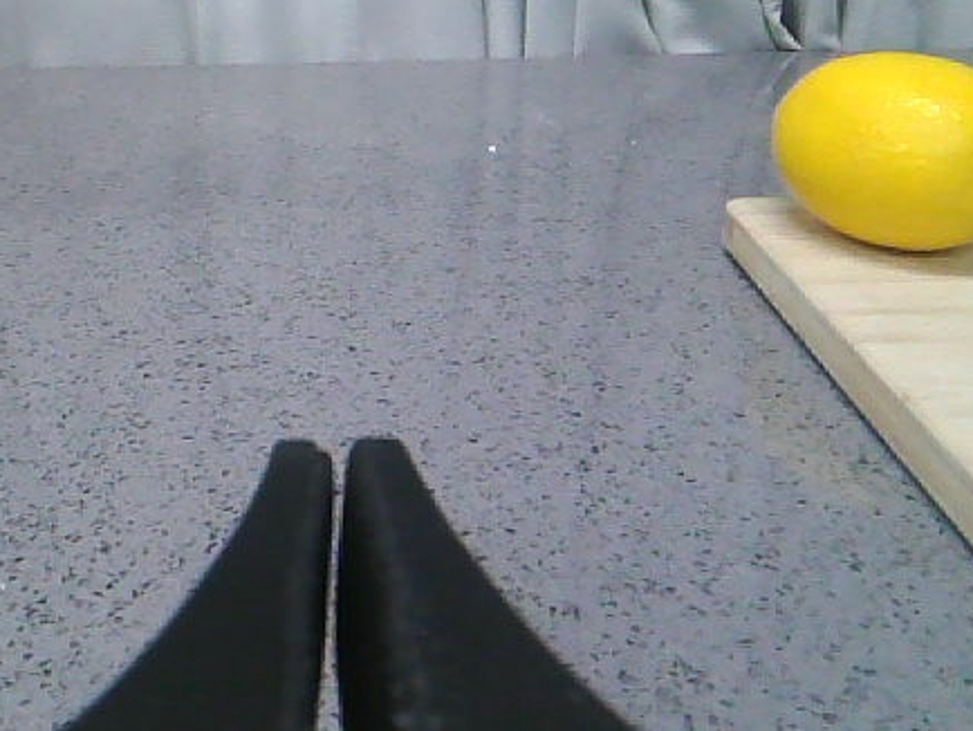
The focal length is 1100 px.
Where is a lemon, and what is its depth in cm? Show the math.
Position in the image: (909, 149)
Edges: (906, 52), (906, 250)
Size in the image = 250 - 52 = 198 px
Physical size: about 6.5 cm
Depth = focal length * physical size / size in the image = 1100 * 6.5 / 198 = 36.1 cm
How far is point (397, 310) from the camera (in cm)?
38.8
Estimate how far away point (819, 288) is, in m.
0.351
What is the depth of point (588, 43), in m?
0.738
